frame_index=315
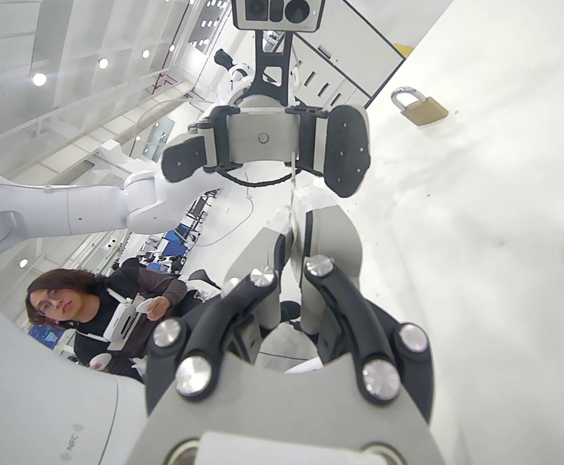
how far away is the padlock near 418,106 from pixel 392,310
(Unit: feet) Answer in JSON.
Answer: {"answer_ft": 0.8}
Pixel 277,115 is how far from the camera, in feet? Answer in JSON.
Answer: {"answer_ft": 0.6}
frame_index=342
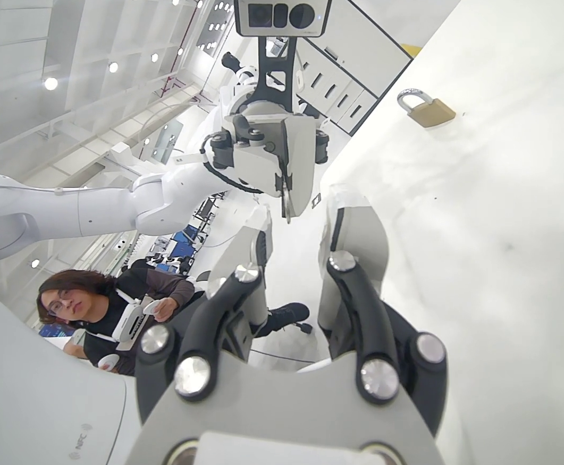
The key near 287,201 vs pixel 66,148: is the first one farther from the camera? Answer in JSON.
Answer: {"answer": false}
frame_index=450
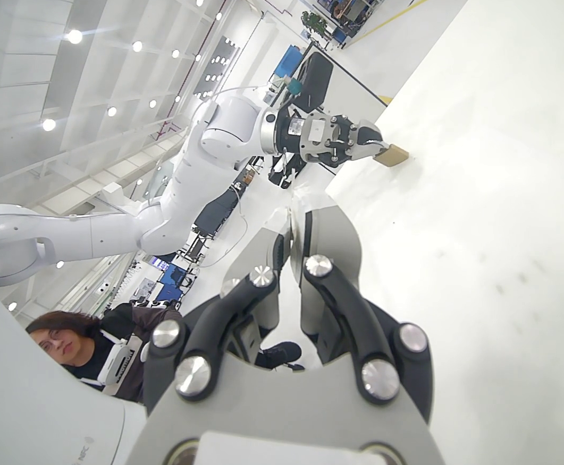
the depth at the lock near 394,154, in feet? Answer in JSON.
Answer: {"answer_ft": 1.2}
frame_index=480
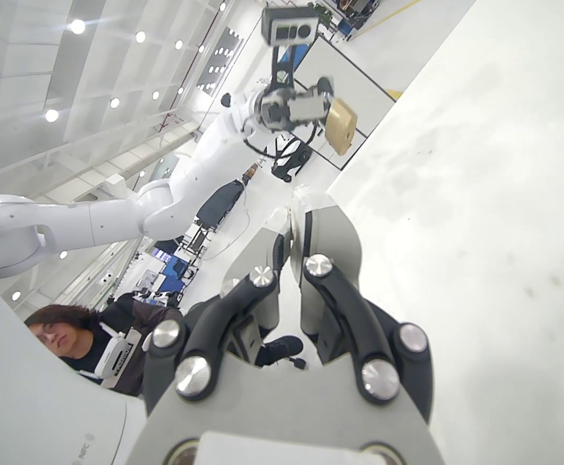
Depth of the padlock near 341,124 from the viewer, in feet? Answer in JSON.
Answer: {"answer_ft": 0.7}
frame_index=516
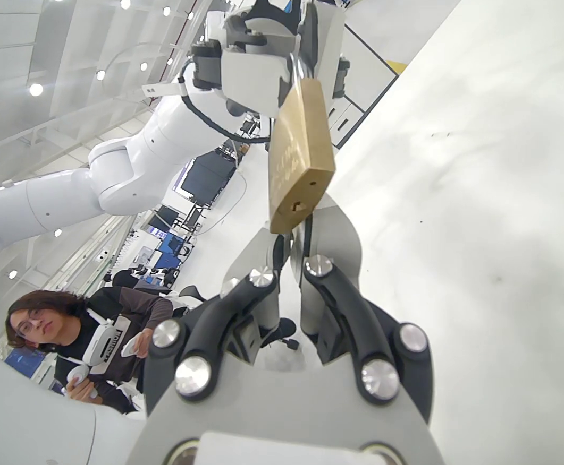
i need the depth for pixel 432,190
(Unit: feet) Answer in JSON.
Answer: {"answer_ft": 0.8}
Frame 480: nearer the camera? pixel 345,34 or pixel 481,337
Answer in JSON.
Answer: {"answer": "pixel 481,337"}
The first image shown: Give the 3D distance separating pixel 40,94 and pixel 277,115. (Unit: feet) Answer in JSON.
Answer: {"answer_ft": 16.9}
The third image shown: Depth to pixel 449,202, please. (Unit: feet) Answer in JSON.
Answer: {"answer_ft": 0.9}
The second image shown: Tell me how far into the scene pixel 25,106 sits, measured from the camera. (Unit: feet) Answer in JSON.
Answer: {"answer_ft": 10.2}
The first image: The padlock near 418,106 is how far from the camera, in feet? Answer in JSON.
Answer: {"answer_ft": 1.0}
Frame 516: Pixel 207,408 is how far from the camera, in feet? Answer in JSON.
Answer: {"answer_ft": 0.2}
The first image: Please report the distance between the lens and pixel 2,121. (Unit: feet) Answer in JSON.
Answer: {"answer_ft": 9.9}
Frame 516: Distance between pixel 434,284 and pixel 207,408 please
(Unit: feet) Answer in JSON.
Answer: {"answer_ft": 0.7}
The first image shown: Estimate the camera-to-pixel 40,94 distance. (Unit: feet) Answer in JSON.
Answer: {"answer_ft": 10.9}
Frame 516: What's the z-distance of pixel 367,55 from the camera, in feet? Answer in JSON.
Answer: {"answer_ft": 6.6}
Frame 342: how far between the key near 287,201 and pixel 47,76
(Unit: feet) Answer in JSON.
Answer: {"answer_ft": 16.3}
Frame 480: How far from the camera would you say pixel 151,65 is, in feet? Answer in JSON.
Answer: {"answer_ft": 15.3}
